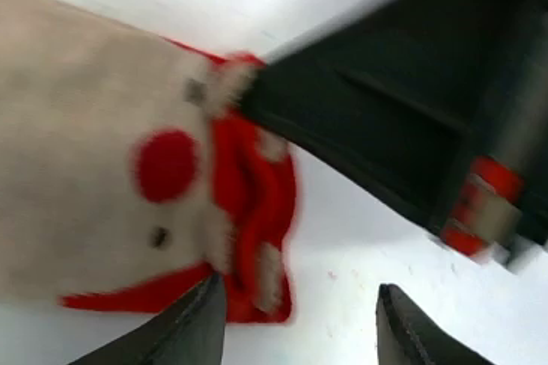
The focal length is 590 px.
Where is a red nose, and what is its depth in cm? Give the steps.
Location: (165, 169)
Edge pixels: (163, 133), (168, 200)
Size in pixels = sqrt((168 - 163)**2 + (200 - 133)**2) = 67 px
Actual size ~ 1.9 cm
Distance = focal length * actual size / size in pixels = 590 * 1.9 / 67 = 16.7 cm
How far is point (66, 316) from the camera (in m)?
0.166
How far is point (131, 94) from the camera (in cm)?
15.7
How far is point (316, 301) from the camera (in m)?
0.224
